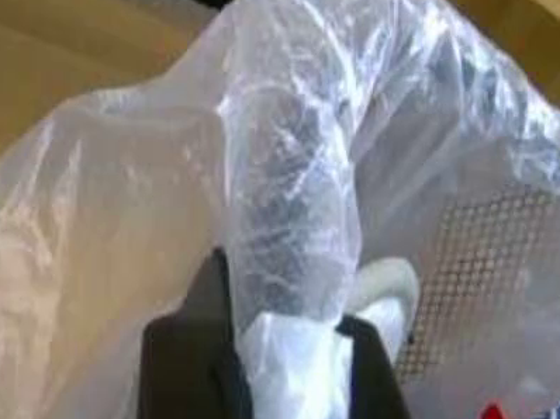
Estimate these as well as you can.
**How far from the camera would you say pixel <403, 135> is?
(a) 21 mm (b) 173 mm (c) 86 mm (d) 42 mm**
(b)

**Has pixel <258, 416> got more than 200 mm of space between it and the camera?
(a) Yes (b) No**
(b)

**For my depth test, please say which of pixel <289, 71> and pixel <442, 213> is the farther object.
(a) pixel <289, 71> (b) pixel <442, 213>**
(b)

